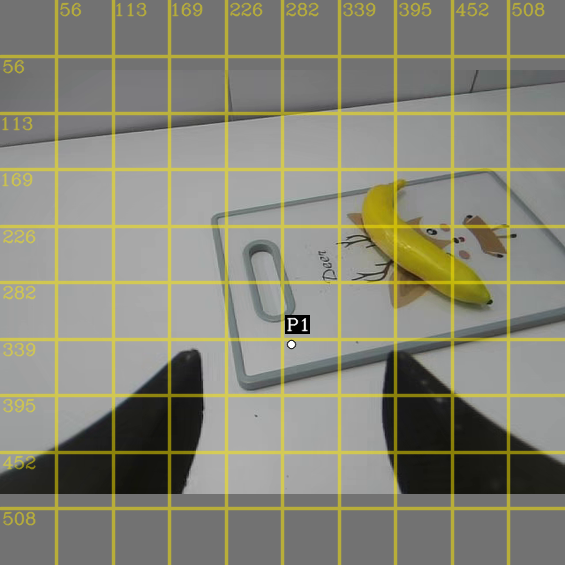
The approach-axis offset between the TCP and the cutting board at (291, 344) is 250 mm.
